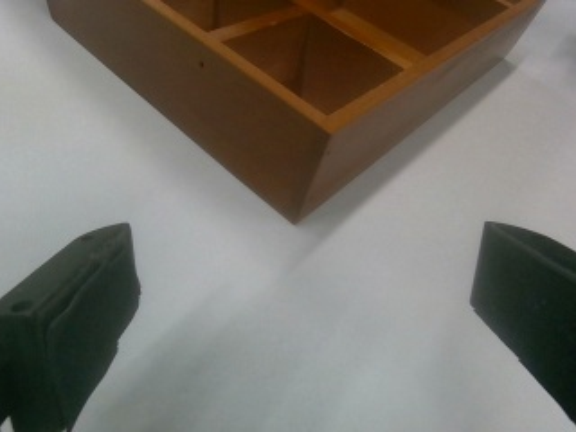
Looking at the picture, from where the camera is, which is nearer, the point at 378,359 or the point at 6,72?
the point at 378,359

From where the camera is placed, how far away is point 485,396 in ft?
0.46

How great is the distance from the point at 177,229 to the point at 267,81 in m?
0.07

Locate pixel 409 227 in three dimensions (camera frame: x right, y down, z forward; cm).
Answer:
(5.5, 0.5, 18.1)

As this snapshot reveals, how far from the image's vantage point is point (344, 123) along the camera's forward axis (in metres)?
0.13

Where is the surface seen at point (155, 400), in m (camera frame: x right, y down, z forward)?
(-0.040, 0.055, 0.114)

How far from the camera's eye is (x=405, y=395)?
0.13 m

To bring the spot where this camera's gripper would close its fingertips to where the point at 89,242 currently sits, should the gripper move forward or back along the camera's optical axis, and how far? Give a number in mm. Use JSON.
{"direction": "back", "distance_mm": 37}

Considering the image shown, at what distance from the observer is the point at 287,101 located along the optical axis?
0.13 meters

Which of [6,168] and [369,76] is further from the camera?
[369,76]

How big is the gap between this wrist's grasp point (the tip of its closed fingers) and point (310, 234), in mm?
52

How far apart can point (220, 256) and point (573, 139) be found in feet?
0.81

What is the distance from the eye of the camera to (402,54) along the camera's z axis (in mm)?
281

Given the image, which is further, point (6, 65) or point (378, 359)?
point (6, 65)

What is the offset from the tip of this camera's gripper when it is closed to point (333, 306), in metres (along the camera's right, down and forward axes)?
(0.014, 0.026, 0.033)

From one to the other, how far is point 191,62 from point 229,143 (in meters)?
0.04

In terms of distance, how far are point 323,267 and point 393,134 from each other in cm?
8.0

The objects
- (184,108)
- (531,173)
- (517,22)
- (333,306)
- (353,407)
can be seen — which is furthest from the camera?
(517,22)

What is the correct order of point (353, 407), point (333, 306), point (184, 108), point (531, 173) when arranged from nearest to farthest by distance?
point (353, 407) < point (333, 306) < point (184, 108) < point (531, 173)

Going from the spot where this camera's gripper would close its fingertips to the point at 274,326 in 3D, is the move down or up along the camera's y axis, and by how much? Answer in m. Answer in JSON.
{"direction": "down", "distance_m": 0.031}

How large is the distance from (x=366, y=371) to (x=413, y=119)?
0.436 feet

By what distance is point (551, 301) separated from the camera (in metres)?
0.07

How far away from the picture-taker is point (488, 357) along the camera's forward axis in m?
0.15

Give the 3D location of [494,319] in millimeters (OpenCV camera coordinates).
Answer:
(45, 23, 88)

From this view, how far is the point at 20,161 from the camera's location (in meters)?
0.15

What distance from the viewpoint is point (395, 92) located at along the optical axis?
153 mm

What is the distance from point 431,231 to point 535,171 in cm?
9.5
